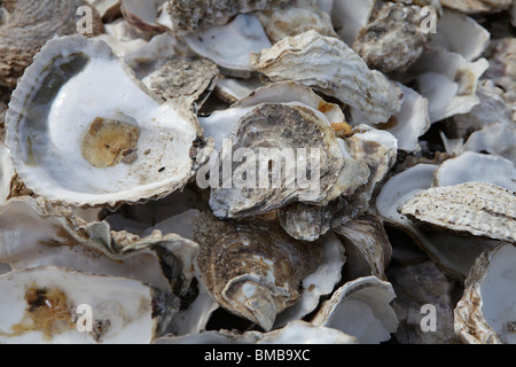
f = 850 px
Operator: What gripper opening do I need for the cracked shell seen at (98, 130)?
(A) 0.044 meters
(B) 0.078 meters
(C) 0.141 meters
Robot: (B)
Operator: In the real world, how wide is the brown shell seen at (252, 266)?
(A) 0.108 meters
(B) 0.405 meters
(C) 0.056 meters
(D) 0.209 meters
Robot: (C)
